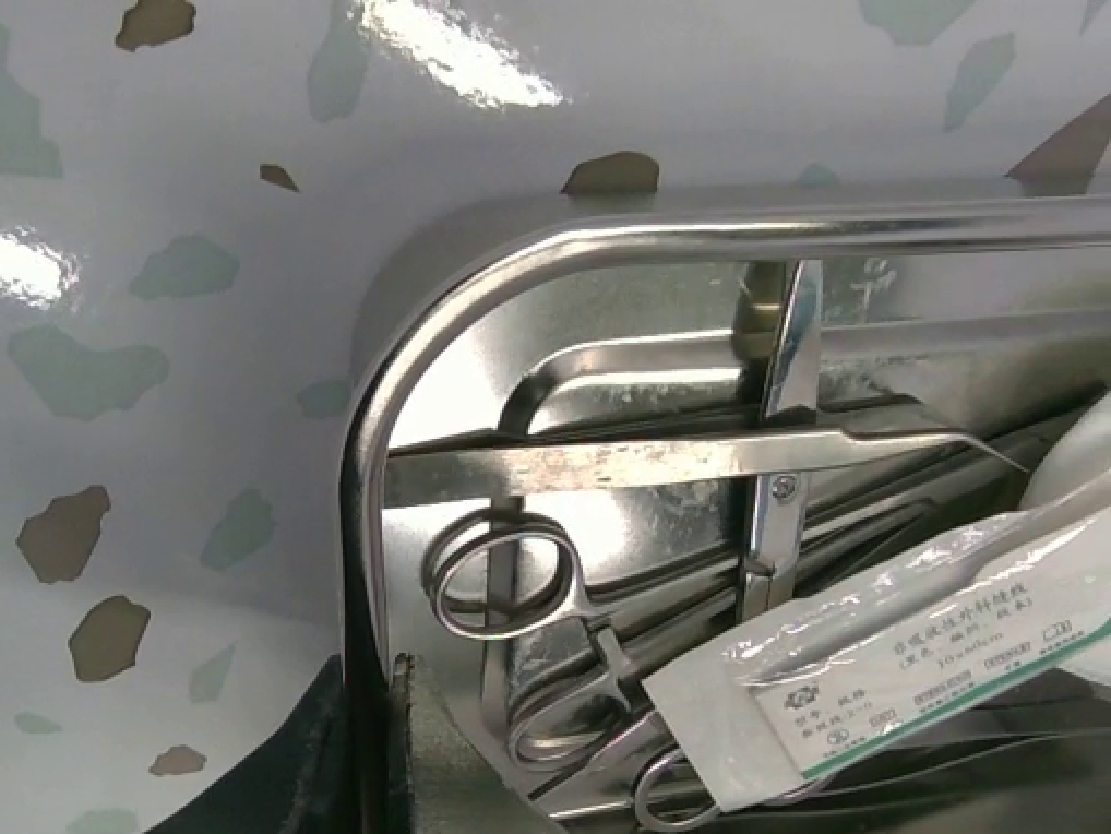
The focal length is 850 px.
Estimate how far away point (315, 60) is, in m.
0.11
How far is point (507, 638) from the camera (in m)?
0.17
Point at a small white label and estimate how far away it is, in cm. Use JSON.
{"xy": [946, 660], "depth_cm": 17.0}
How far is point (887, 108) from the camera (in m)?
0.13
